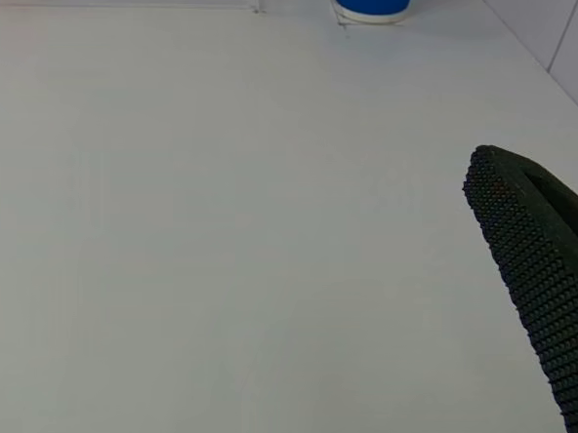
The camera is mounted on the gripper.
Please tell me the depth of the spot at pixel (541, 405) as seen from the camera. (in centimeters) 26.4
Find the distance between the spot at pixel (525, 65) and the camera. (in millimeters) 487
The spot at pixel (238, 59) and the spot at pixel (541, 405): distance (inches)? 11.6
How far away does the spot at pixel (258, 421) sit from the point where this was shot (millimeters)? 239
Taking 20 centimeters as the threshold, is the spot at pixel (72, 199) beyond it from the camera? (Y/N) Y
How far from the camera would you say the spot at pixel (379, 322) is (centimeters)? 28.5
